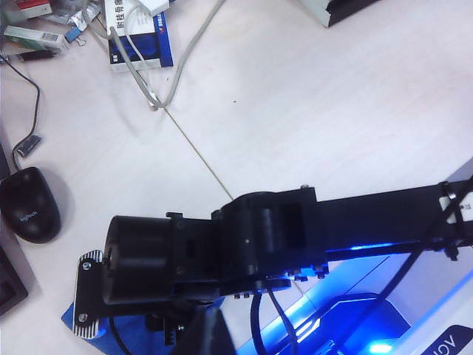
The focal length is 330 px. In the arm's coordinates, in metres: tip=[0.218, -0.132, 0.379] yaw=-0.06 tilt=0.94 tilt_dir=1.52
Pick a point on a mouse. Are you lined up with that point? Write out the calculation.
Mouse: at (29, 203)
Where the gripper would land if it went straight down: (236, 330)
Gap right in the picture ≈ -0.269 m
Gap up in the picture ≈ 0.143 m
Picture right, in the arm's axes = (cos(yaw), sin(yaw)) = (cos(-0.06), sin(-0.06)) = (0.998, -0.060)
Picture up, in the arm's axes = (-sin(yaw), cos(yaw)) = (0.060, 0.998)
Move = gap right * picture right + gap up * picture up = -0.269 * (0.998, -0.060) + 0.143 * (0.060, 0.998) = (-0.260, 0.159) m
New position = tip + move = (0.218, -0.132) + (-0.260, 0.159) = (-0.042, 0.027) m
Distance to move = sqrt((-0.260)^2 + 0.159^2) = 0.305 m
Lined up (within 0.02 m)? 0.305 >= 0.02, so no
